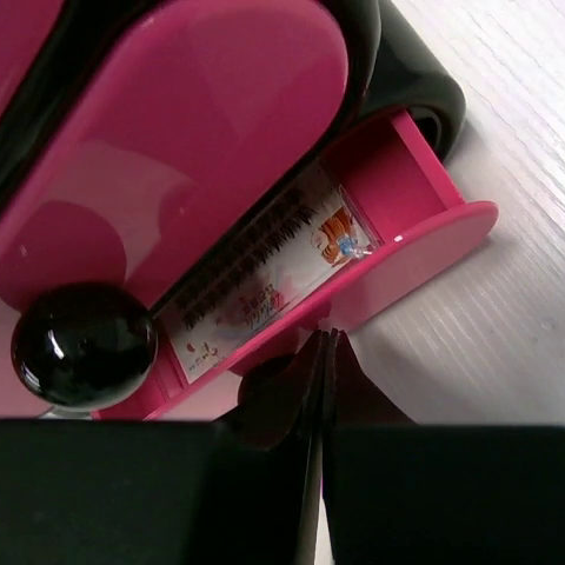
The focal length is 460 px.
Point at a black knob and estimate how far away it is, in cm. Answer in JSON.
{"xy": [85, 345], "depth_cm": 10.2}
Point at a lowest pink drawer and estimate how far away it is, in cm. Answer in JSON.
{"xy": [444, 236], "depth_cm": 12.1}
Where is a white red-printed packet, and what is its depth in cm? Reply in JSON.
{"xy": [267, 266], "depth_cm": 16.9}
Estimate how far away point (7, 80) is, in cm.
6.0
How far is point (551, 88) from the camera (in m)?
0.14
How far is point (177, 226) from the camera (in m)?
0.11
